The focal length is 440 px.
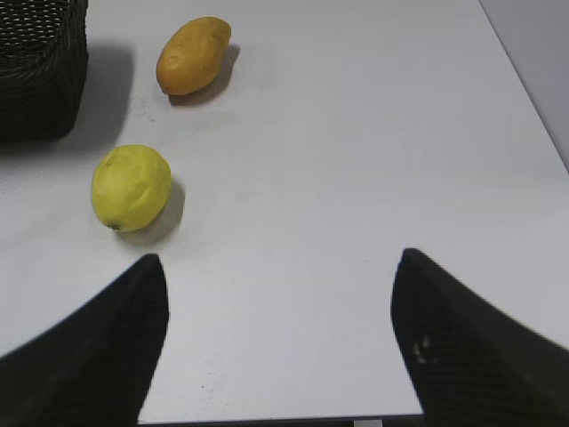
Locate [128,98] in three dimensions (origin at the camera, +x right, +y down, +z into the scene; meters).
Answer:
(-0.180, -0.113, 0.499)

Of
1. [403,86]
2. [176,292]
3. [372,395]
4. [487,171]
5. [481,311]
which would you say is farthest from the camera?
[403,86]

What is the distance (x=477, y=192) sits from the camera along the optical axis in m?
0.386

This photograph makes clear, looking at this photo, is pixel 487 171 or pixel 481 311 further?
pixel 487 171

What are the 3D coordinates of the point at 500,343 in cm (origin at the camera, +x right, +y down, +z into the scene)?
(3.7, 2.5, 7.6)

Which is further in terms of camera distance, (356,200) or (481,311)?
(356,200)

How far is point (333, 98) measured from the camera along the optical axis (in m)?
0.477

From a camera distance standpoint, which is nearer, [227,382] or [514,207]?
[227,382]

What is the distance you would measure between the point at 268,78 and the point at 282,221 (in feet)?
0.655

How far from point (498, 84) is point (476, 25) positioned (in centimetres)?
11.3

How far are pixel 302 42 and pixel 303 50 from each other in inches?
0.66

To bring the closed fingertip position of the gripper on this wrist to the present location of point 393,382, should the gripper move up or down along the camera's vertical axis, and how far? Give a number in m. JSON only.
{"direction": "down", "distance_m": 0.102}

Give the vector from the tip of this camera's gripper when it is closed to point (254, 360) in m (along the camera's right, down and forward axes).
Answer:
(-0.022, 0.093, 0.197)

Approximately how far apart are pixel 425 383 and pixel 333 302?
0.783 ft

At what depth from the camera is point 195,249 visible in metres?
0.376

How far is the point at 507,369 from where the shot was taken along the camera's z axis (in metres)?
0.069

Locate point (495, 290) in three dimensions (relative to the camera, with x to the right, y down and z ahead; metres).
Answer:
(0.158, 0.070, 0.332)

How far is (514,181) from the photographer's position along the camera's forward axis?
39.1cm

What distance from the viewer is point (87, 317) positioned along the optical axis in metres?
0.085

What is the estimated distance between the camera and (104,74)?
527 millimetres

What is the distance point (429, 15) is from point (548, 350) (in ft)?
1.861

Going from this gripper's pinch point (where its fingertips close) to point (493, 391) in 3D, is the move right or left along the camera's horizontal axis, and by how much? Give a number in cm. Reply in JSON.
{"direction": "right", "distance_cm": 3.5}

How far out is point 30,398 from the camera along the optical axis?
6.0 cm

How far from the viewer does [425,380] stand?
102mm

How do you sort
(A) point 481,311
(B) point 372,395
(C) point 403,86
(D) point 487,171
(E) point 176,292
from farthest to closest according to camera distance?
(C) point 403,86
(D) point 487,171
(E) point 176,292
(B) point 372,395
(A) point 481,311

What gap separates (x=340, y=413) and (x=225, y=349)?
0.092 meters

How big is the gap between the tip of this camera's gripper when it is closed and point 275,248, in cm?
25.0
